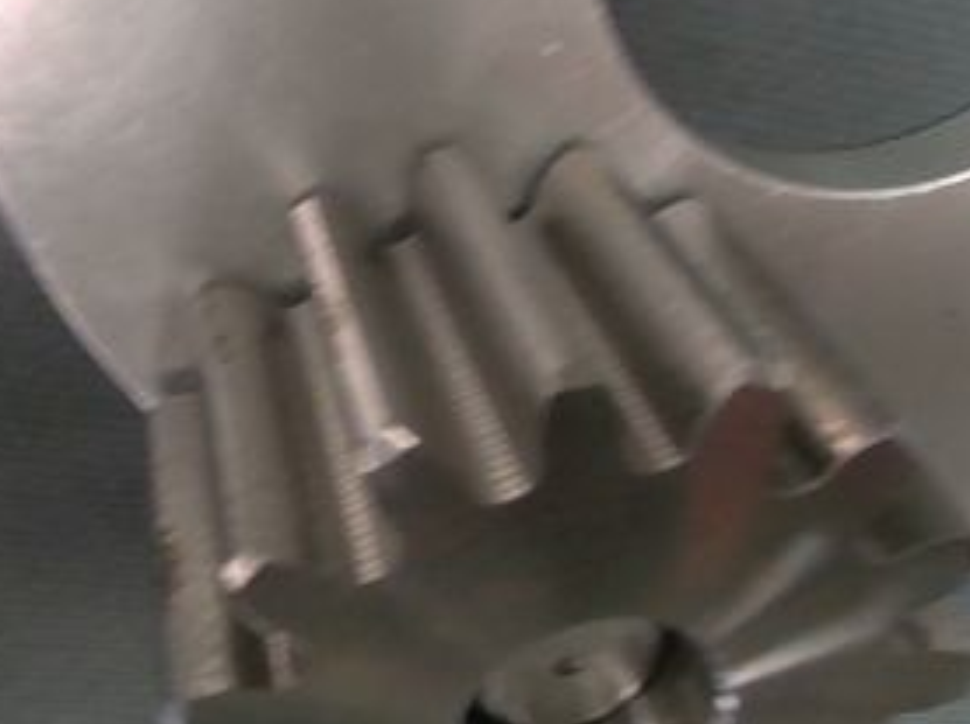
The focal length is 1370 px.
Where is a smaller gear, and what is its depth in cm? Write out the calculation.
Pixel: (558, 557)
Edge pixels: (174, 594), (967, 538)
Apparent size = √((967 - 174)² + (594 - 538)²) = 795 px
Real size ≈ 4.8 cm
Distance from the camera = focal length × real size / apparent size = 1370 × 4.8 / 795 = 8.3 cm
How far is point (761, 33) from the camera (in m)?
0.10
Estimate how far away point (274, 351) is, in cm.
9.0
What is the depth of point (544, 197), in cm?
9.5
